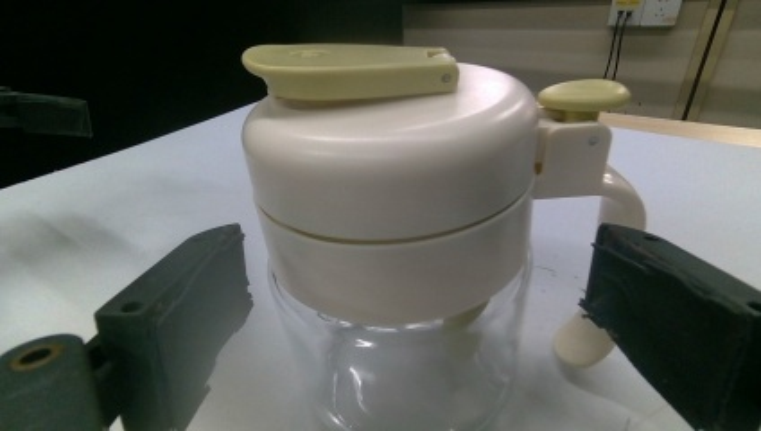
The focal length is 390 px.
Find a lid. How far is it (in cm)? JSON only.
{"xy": [390, 167], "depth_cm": 7.6}
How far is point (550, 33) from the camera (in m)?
1.268
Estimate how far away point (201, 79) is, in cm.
80.8
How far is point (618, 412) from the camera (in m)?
0.139
